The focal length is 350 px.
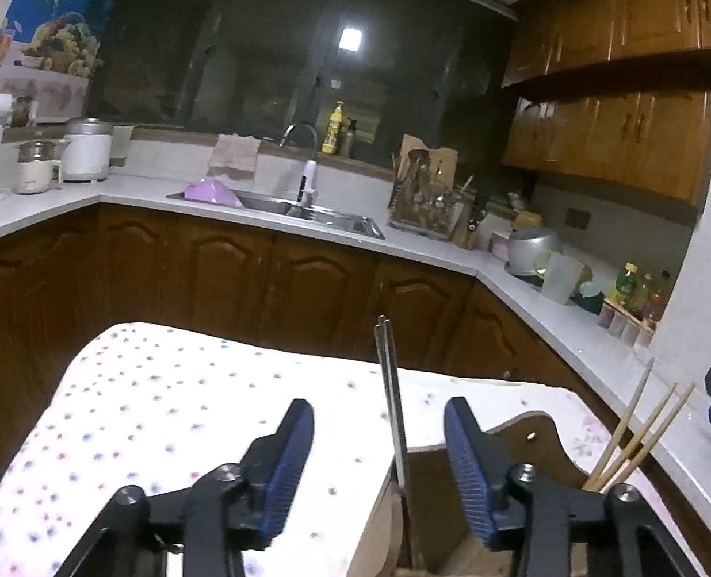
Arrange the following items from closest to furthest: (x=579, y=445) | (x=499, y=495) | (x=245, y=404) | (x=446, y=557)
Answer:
(x=499, y=495) < (x=446, y=557) < (x=245, y=404) < (x=579, y=445)

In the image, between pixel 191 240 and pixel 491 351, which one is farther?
pixel 191 240

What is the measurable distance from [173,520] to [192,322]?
1296 millimetres

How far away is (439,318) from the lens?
1.294 m

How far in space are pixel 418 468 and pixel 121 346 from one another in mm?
414

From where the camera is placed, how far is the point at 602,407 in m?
0.537

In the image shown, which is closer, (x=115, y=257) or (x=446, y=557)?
(x=446, y=557)

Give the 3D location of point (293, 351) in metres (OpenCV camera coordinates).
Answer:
(-0.232, 0.232, 1.298)

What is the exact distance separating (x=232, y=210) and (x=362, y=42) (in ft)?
3.959

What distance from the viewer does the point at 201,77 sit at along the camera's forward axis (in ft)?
5.072

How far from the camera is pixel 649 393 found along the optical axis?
550 millimetres

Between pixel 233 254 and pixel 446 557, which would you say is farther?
pixel 233 254

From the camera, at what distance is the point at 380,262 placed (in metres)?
1.211

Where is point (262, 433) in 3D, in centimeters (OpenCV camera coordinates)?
(-10.1, 15.1, 34.5)

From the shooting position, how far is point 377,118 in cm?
168.6

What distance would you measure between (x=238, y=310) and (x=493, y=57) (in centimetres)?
187.2

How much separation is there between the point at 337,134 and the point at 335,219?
0.466 metres

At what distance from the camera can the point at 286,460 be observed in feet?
0.281

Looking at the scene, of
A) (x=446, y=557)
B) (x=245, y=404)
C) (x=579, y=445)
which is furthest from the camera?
(x=579, y=445)

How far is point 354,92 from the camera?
164.3 centimetres

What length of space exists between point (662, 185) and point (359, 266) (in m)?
1.020

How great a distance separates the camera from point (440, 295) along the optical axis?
1265mm

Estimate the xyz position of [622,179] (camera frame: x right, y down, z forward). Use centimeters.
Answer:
(84.4, -37.3, 86.5)
